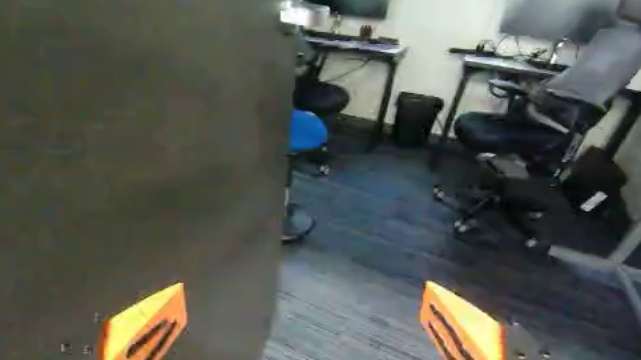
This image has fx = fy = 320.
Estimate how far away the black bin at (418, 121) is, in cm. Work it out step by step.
Physical size ≈ 32.1 cm
Opposite edges: (395, 117), (433, 124)
Size in pixels = √((433 - 395)² + (124 - 117)²) = 39 px
Distance from the camera = focal length × physical size / size in pixels = 320 × 32.1 / 39 = 263.4 cm
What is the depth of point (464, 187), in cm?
221.0
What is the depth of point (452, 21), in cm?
240.2
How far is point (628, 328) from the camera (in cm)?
128.5
